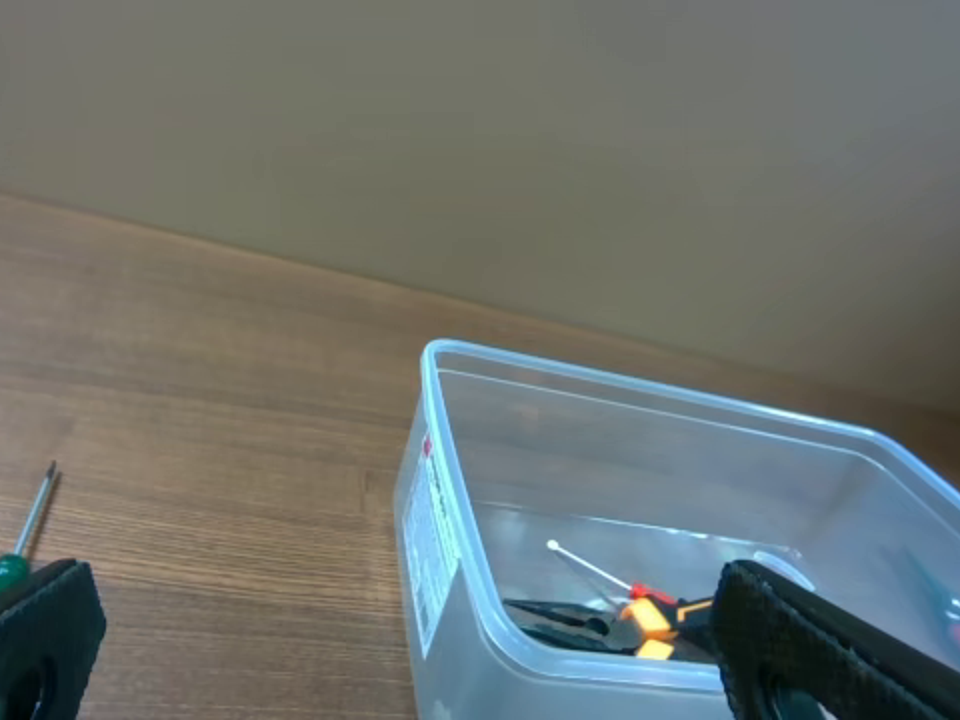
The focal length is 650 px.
Should the hand be moved left or right to match up with the container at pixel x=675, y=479?
right

how far ahead along the gripper direction is the green screwdriver
Use inches. Round it.
5 inches

How far is it, along the gripper's heading, from the fingertips to the container (inches)? Round it.
10 inches

The green screwdriver sits on which side of the fingers, left or right?
left

